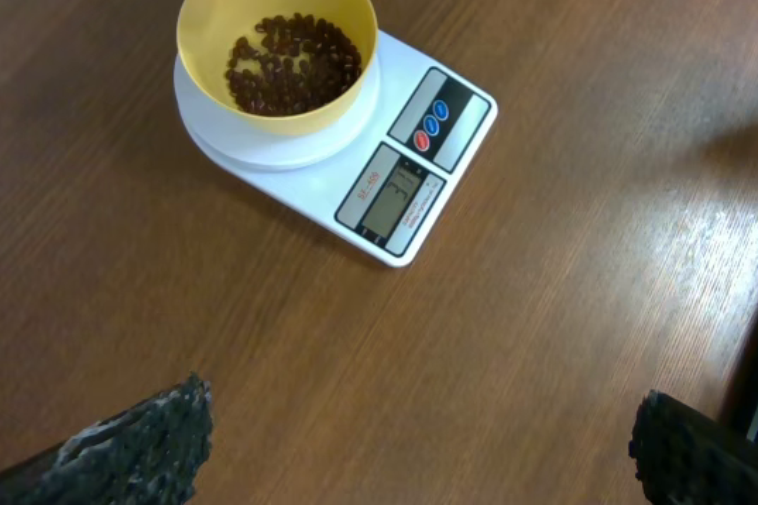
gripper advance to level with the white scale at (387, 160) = 256 millimetres.
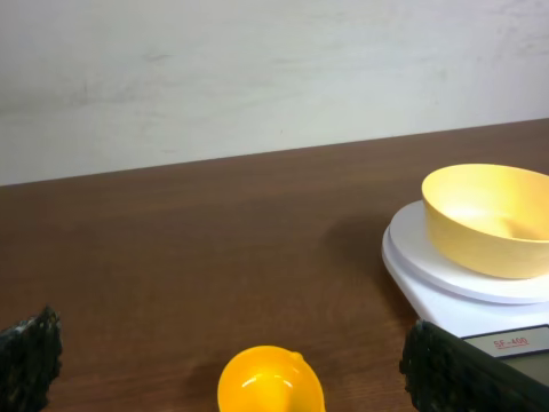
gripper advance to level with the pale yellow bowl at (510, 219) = 223 millimetres.
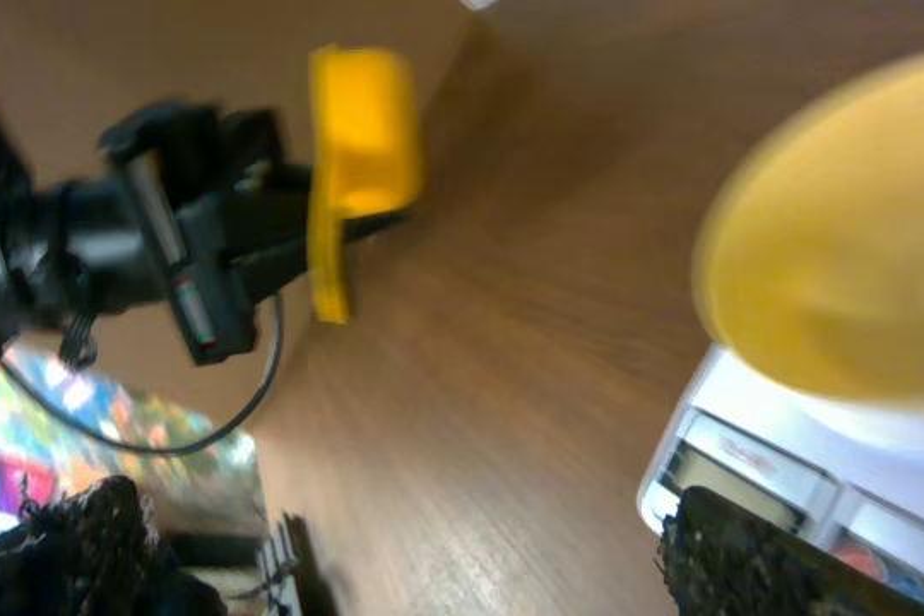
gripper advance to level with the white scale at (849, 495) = 81 millimetres.
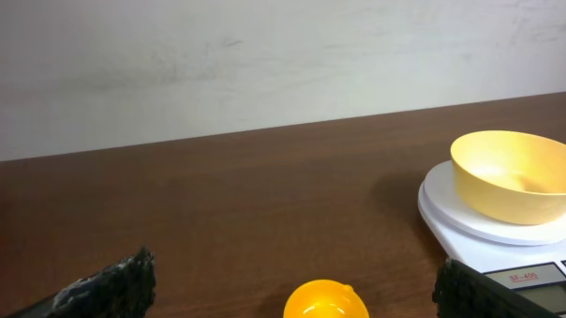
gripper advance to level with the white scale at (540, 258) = 131 millimetres.
